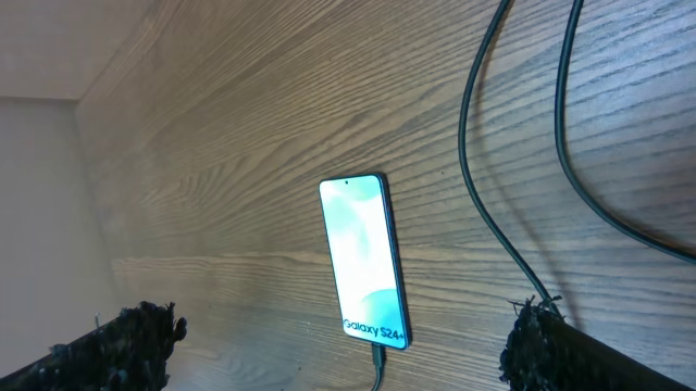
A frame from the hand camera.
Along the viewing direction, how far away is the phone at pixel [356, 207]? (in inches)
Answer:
12.5
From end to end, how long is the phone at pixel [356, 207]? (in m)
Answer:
0.155
